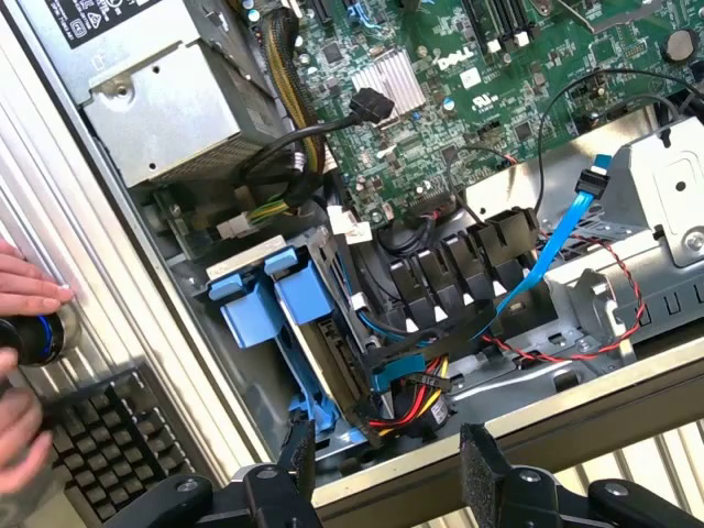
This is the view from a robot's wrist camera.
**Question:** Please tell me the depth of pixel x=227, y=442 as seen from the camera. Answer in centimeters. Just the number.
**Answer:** 42.5

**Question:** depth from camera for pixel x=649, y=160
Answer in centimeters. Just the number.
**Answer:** 25.9

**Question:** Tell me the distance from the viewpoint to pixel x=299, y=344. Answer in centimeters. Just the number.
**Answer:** 26.4

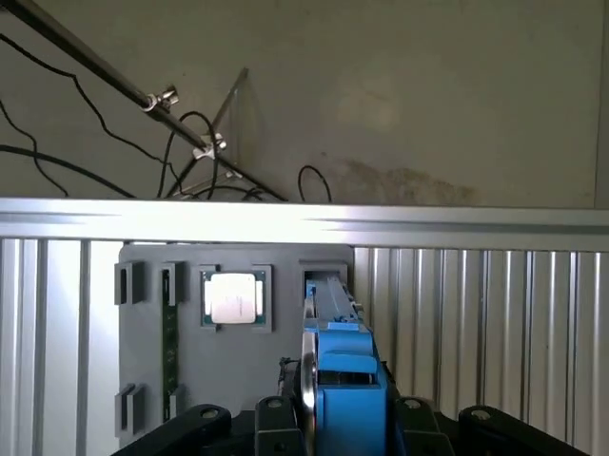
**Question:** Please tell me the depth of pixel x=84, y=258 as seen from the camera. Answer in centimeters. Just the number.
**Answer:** 33.9

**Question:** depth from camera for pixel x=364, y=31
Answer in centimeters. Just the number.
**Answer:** 119.4

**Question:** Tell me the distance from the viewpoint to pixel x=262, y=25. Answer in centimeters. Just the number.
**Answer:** 119.1

